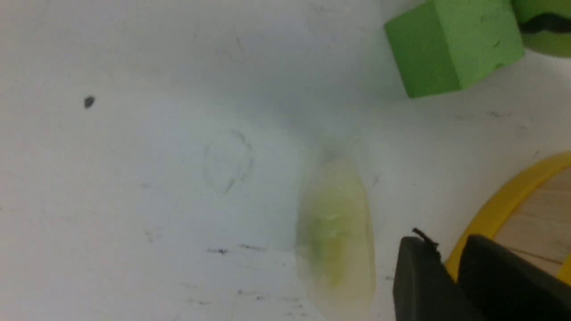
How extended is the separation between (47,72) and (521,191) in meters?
0.207

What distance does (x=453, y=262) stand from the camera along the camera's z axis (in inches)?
7.46

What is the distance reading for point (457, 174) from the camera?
0.201 m

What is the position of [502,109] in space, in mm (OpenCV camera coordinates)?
(111, -29, 209)

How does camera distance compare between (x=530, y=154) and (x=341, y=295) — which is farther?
(x=530, y=154)

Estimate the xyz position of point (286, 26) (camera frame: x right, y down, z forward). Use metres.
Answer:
(-0.001, -0.058, 0.170)

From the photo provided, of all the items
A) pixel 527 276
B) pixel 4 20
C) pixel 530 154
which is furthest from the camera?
pixel 530 154

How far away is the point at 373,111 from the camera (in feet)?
0.604

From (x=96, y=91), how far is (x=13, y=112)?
28mm

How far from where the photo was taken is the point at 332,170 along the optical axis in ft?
0.585

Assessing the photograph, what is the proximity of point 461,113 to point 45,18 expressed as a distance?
0.597 feet

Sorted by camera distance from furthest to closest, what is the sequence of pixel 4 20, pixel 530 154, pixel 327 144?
pixel 530 154
pixel 327 144
pixel 4 20

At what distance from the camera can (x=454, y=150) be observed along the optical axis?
0.655 ft

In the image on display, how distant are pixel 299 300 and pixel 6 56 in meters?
0.143

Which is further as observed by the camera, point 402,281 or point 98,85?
point 98,85

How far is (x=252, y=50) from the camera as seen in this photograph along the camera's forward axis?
0.542 ft

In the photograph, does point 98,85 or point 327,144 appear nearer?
point 98,85

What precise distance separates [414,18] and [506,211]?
0.323 ft

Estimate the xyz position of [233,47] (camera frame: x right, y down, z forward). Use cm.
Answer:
(-2.2, -4.7, 16.3)

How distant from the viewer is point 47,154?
14.2 cm

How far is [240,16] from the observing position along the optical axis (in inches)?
6.42

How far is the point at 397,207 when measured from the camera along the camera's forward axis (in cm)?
19.0

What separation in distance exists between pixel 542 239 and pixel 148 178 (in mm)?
159
